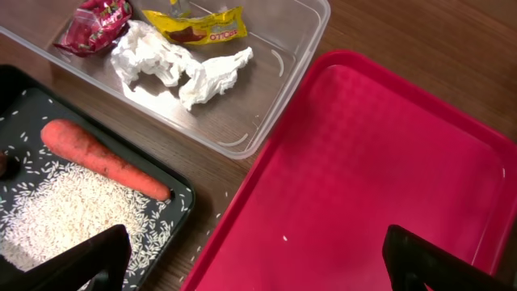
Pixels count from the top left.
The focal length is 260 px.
Looking down the gripper's axis, the fingertips are behind the carrot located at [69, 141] by 17.9 cm.
The approach depth from the fingertips to the black tray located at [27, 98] is about 23.8 cm.
For the fingers to line up with the carrot, the hand should shift 20.1 cm to the left.
